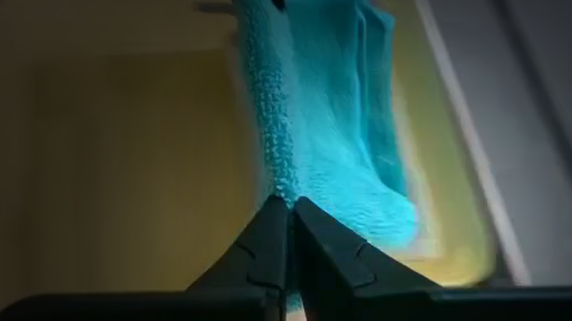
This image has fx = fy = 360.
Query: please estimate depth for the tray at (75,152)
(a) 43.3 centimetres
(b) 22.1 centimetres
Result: b
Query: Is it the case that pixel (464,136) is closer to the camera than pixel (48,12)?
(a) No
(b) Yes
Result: a
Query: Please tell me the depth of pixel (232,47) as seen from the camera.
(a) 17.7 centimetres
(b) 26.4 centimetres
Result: b
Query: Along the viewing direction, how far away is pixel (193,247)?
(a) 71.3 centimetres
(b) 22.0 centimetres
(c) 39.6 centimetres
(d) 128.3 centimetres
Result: b
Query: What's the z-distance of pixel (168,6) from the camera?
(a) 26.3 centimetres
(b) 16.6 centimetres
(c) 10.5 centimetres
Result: a
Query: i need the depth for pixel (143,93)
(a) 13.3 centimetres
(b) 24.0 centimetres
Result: b
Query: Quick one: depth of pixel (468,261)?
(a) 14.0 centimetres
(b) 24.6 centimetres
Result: b
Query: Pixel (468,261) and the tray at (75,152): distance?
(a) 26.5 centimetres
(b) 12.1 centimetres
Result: a
